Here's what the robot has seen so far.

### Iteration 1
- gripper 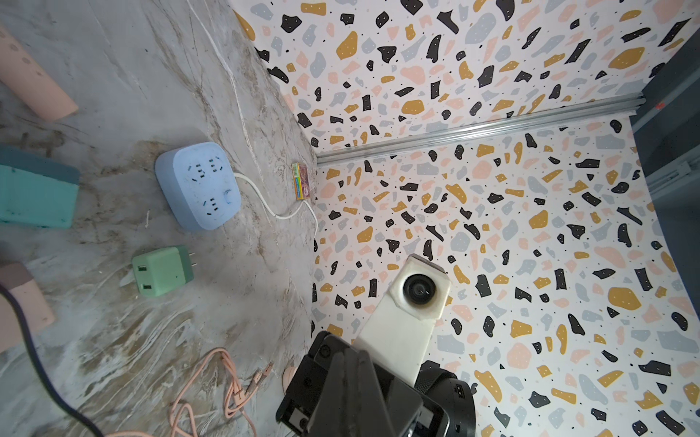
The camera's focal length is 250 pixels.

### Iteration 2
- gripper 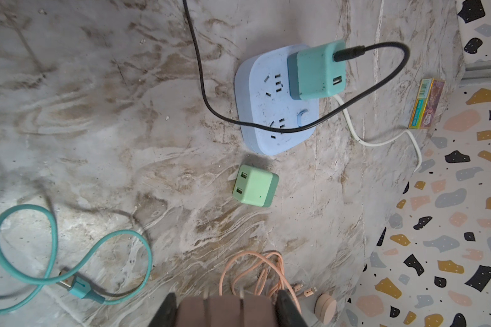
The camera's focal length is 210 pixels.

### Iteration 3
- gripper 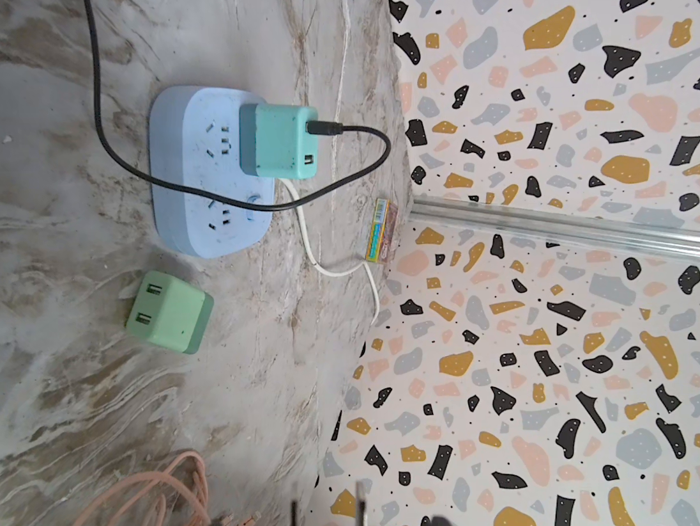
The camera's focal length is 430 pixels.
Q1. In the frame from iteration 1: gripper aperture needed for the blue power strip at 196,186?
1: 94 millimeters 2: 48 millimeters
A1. 1: 94 millimeters

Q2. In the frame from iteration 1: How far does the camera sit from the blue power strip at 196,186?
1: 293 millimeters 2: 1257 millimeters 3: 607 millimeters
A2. 1: 293 millimeters

